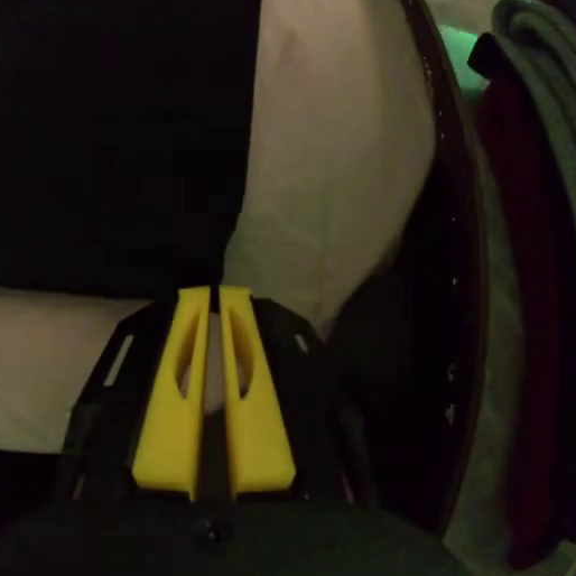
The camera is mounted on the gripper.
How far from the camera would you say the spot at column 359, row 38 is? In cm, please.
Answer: 26.2 cm
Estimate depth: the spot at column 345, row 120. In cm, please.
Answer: 24.6 cm
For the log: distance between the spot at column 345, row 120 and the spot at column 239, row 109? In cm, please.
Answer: 9.0 cm
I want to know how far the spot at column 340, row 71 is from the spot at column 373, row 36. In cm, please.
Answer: 7.5 cm
